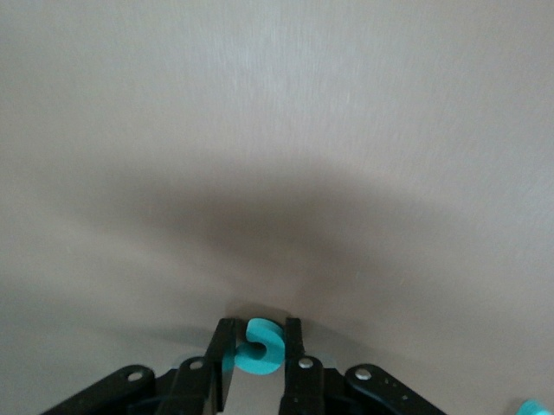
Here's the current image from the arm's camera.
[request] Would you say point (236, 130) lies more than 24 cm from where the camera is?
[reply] No
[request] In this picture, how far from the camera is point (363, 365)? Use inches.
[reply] Looks like 4.4 in.
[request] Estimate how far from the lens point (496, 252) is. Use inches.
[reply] Roughly 6.0 in.
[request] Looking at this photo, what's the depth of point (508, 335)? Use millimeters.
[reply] 161 mm.
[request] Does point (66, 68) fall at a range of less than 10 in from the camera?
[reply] Yes
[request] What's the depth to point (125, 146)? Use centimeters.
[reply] Approximately 14.2 cm.
